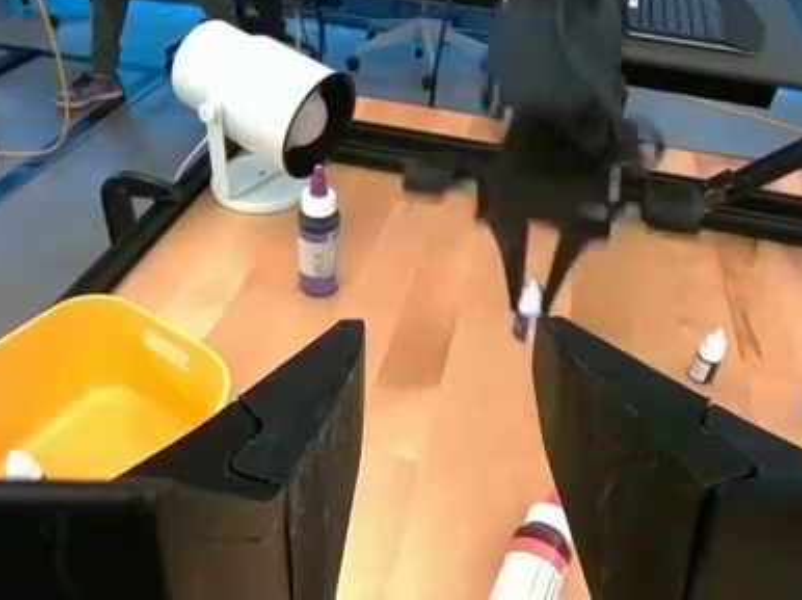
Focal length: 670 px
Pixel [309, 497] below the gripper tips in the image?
Yes.

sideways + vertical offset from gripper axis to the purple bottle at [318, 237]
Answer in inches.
You'd move 2.9in to the left and 5.4in down.

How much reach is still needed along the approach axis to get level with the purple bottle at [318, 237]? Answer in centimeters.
Close to 42.1cm.

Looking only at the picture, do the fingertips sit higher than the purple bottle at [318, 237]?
No.

